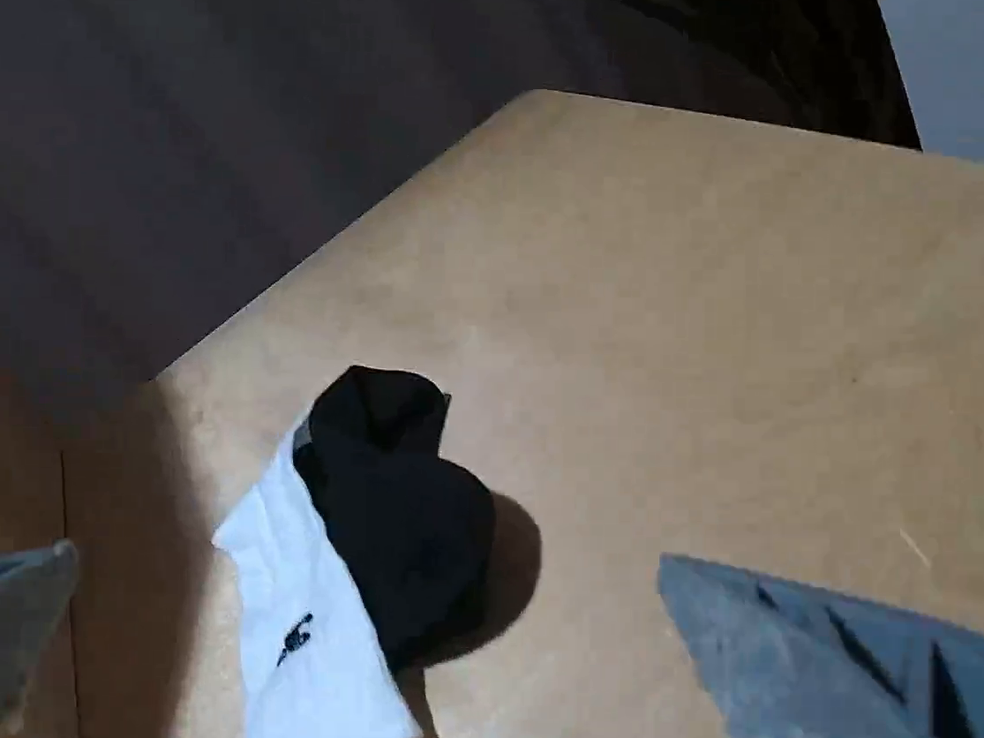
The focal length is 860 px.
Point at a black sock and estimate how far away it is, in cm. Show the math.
Position in the image: (399, 526)
Endpoints: (329, 540), (473, 474)
Size in pixels = sqrt((473 - 329)**2 + (540 - 474)**2) = 158 px
Physical size ~ 6.0 cm
Depth = focal length * physical size / size in pixels = 860 * 6.0 / 158 = 32.7 cm
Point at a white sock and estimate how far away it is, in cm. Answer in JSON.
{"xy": [323, 683], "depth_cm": 28.7}
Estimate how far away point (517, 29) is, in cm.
116.0
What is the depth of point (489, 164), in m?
0.560
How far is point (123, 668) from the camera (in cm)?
37.7
